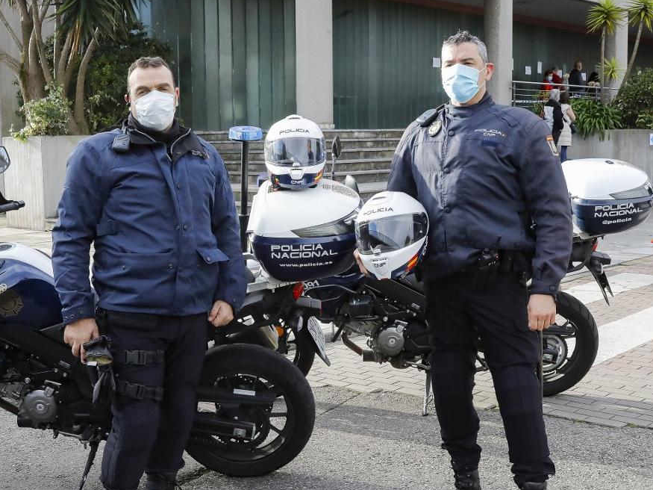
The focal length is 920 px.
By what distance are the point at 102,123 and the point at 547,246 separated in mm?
12995

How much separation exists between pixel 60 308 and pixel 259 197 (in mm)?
1064

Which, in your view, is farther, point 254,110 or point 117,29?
point 254,110

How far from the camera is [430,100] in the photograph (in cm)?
2373

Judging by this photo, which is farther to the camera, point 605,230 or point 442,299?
point 605,230

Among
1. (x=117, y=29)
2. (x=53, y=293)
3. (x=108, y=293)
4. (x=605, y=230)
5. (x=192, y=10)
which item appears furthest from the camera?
(x=192, y=10)

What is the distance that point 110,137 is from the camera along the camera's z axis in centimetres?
354

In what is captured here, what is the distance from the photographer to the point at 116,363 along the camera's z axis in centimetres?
348

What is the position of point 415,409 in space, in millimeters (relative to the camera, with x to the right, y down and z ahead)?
(524, 972, 5431)

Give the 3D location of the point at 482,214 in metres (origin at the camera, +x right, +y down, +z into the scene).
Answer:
(0.61, -0.12, 3.62)

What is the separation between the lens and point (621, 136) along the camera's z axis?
62.0 feet

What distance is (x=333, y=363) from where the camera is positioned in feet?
21.6

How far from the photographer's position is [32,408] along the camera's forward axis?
3.95 meters

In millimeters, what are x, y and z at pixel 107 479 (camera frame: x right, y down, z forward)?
(-840, 895, 3473)

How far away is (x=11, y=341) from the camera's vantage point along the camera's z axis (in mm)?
4034

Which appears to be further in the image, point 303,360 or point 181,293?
point 303,360

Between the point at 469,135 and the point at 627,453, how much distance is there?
201 centimetres

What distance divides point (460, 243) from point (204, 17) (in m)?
16.5

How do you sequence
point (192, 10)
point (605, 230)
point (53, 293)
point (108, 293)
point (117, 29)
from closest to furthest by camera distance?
point (108, 293)
point (53, 293)
point (605, 230)
point (117, 29)
point (192, 10)

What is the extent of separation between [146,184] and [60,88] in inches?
459

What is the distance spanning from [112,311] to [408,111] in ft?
66.2

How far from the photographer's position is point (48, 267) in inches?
165

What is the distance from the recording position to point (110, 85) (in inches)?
613
